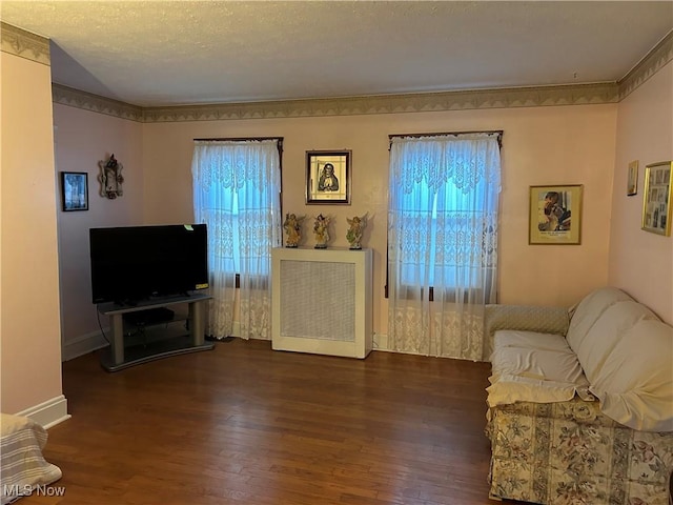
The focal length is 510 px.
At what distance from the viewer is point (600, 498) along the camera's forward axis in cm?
241

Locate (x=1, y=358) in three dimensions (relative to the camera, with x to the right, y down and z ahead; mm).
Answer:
(-1992, 628, 3033)

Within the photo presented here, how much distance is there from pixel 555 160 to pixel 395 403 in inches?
98.5

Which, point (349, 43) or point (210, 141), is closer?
point (349, 43)

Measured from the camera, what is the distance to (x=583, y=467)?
2.43m

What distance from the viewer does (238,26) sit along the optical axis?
291cm

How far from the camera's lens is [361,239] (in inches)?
195

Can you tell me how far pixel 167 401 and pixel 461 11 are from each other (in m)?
3.23

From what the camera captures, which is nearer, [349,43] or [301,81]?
[349,43]

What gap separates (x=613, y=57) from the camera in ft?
11.4

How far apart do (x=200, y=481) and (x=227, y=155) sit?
339 cm

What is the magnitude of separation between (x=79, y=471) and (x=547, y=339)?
3.25m

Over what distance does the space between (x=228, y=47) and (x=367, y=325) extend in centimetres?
274

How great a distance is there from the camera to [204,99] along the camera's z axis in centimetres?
502

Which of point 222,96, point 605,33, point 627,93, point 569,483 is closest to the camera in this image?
point 569,483

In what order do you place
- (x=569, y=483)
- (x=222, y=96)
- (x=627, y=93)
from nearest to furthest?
(x=569, y=483), (x=627, y=93), (x=222, y=96)

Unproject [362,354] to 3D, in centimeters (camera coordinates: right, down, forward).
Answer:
(24, 95, 478)

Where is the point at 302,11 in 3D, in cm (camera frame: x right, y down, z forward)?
(-18, -126, 267)

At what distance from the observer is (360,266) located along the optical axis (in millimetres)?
4730

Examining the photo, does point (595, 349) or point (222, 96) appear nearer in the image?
point (595, 349)

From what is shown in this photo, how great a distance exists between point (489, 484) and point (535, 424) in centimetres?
48

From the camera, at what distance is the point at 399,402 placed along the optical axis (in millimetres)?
3803

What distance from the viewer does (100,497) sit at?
2596 millimetres
